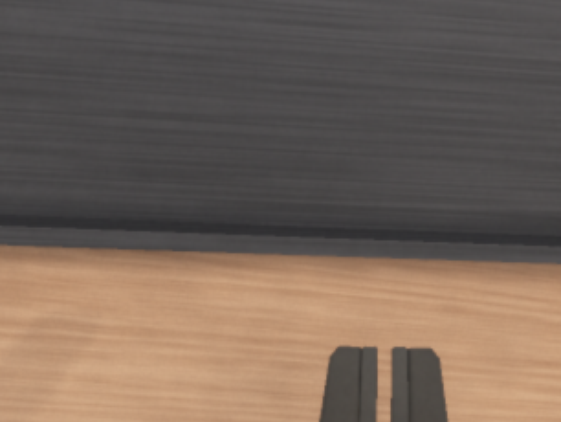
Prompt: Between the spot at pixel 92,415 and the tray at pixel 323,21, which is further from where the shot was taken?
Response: the spot at pixel 92,415

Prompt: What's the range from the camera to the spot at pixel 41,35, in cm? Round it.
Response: ~20 cm

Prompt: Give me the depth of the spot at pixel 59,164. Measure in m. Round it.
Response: ~0.21 m

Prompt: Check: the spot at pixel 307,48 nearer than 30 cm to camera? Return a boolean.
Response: true

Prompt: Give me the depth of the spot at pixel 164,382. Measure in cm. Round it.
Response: ~24 cm

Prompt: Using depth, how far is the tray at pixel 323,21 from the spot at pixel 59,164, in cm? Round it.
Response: ~8 cm

